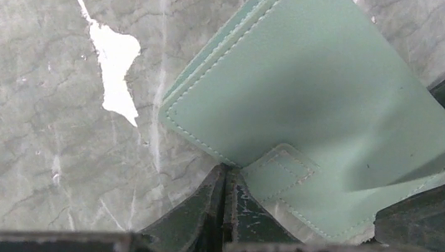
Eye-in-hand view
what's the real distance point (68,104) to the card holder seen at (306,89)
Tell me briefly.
The distance from point (68,104) to the card holder seen at (306,89) is 8.4 cm.

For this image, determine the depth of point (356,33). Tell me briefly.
Relative to the camera, point (356,33) sits at a depth of 11.2 cm.

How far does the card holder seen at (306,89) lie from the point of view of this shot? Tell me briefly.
The range from the camera to the card holder seen at (306,89) is 12.1 cm.

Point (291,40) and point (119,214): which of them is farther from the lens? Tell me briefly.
Between point (291,40) and point (119,214), the one lying at greater depth is point (119,214).

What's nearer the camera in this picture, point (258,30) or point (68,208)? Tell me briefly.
Of point (258,30) and point (68,208), nearest the camera position is point (258,30).

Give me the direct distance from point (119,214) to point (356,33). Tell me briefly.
Measured point to point, point (119,214) and point (356,33) are 11.0 cm apart.

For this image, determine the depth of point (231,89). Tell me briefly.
The z-distance from the camera to point (231,89) is 12.3 cm.

